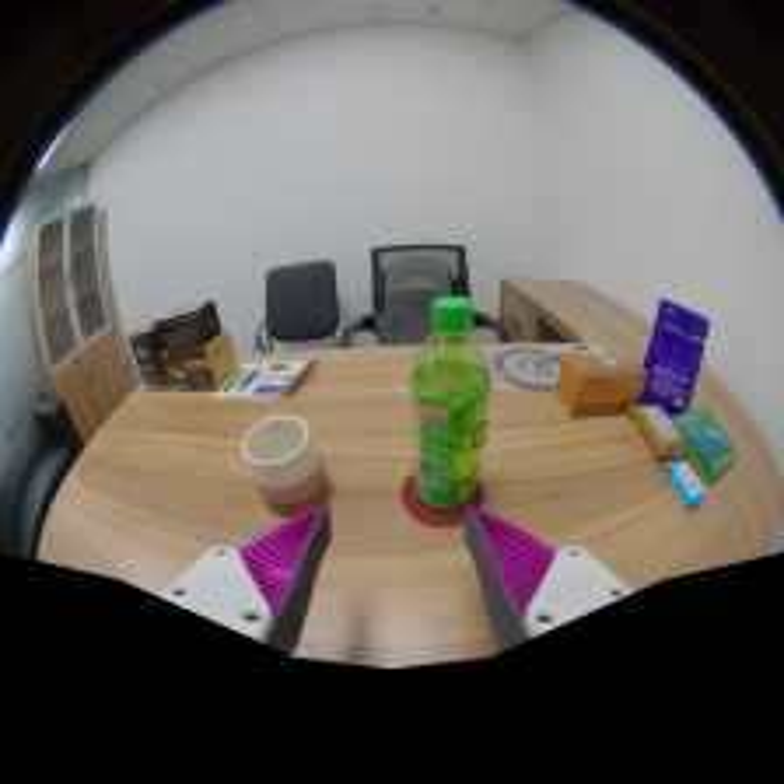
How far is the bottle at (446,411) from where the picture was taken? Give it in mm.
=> 228 millimeters
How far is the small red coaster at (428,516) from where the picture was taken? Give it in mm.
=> 287 millimeters
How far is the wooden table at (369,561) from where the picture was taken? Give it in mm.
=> 248 millimeters
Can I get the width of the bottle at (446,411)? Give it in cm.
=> 5.5 centimeters
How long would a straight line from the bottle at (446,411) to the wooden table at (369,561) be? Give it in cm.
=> 15.5 centimeters
